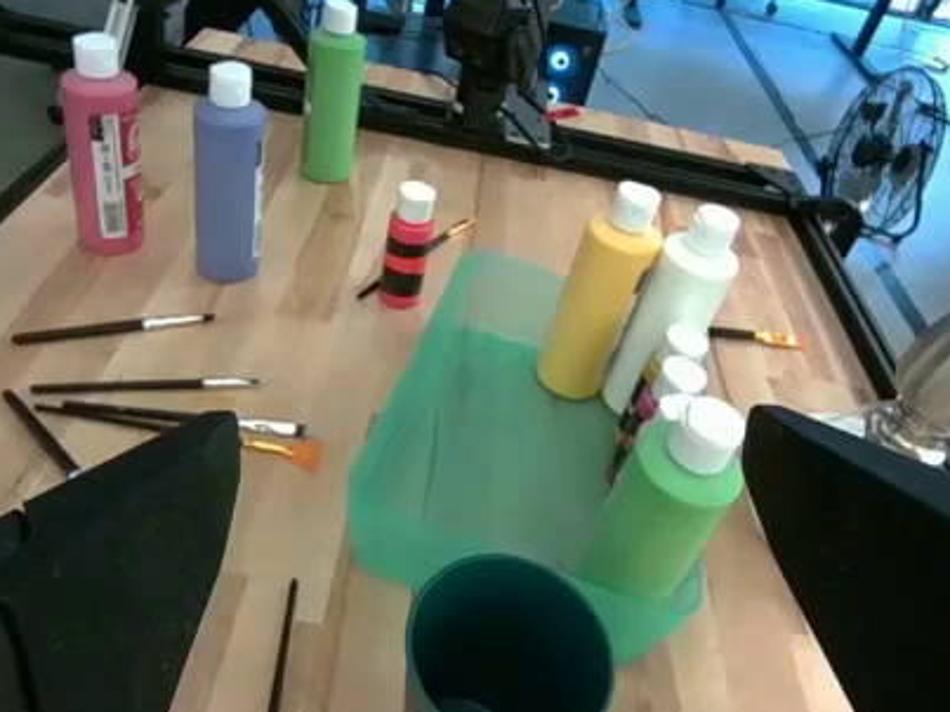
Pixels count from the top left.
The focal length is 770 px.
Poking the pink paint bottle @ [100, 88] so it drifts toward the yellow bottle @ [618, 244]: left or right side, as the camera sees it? Left.
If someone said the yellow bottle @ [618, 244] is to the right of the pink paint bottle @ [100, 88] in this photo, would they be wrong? No.
